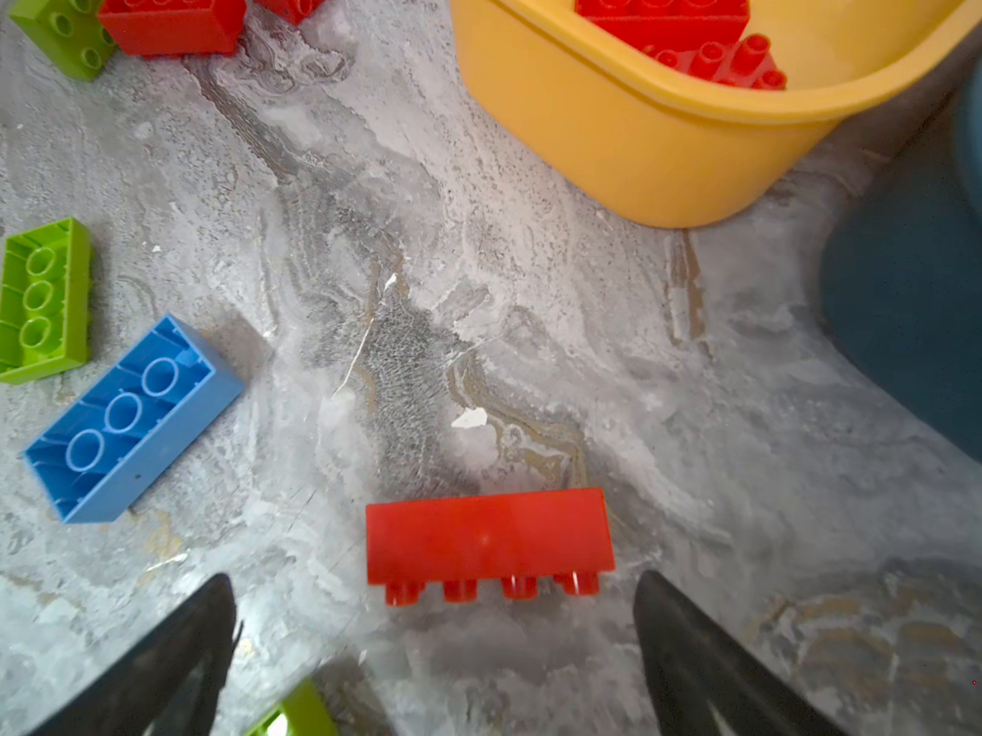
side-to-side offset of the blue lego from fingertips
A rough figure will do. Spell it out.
four inches to the left
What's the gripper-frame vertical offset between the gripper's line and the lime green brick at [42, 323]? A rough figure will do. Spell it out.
one inch up
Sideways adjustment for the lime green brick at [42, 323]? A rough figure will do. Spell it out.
seven inches to the left
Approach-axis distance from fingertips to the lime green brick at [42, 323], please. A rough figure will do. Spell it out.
four inches
